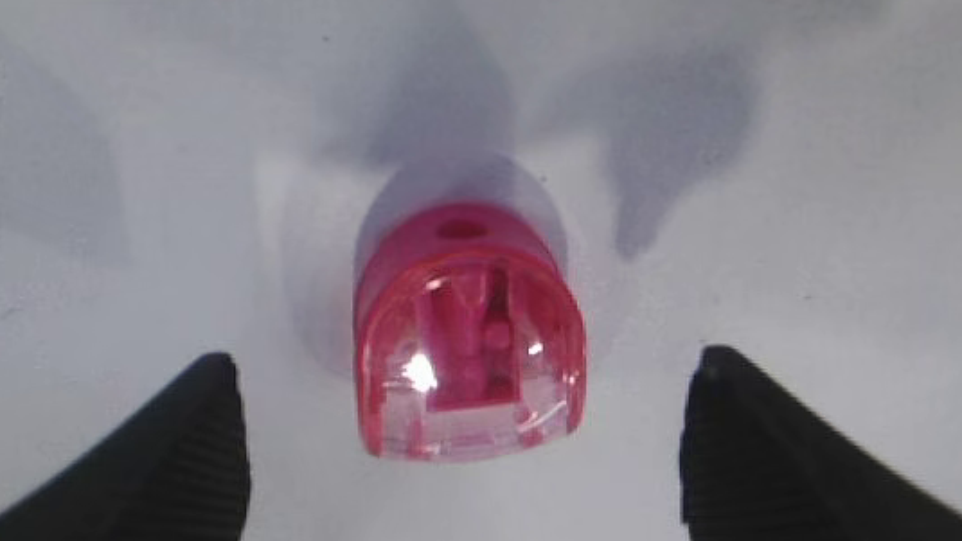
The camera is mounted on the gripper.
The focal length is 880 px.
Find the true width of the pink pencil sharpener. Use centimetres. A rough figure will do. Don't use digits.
four centimetres
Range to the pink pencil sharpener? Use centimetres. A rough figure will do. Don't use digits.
fourteen centimetres
